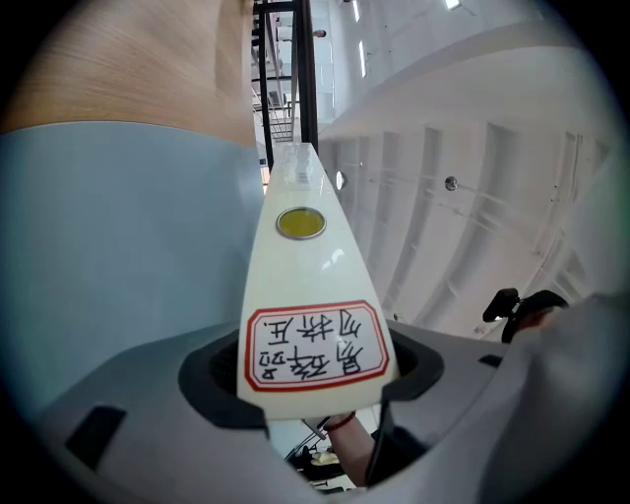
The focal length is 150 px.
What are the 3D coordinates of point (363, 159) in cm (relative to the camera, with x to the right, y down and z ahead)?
(169.4, -312.7, 460.9)

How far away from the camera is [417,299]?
11.288ft

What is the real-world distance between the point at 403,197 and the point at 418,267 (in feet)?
6.289

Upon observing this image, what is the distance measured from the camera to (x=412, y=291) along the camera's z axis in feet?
11.939

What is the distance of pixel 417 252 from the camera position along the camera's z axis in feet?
11.175

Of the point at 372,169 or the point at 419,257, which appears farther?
the point at 372,169

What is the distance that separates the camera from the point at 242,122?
342 mm

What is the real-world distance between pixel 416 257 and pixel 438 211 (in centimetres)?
134.0

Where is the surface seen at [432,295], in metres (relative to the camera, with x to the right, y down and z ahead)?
(2.800, 1.110, 2.929)

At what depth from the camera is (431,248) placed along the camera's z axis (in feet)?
9.624

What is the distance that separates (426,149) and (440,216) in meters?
1.551

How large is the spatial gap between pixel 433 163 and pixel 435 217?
1169 millimetres

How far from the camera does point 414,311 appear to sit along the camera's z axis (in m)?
3.526

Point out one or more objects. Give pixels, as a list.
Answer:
- folder (306, 284)

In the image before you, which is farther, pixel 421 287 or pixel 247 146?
pixel 421 287

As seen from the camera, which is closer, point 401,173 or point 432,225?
point 432,225

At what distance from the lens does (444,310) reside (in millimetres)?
2578

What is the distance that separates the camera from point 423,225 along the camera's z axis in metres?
3.106
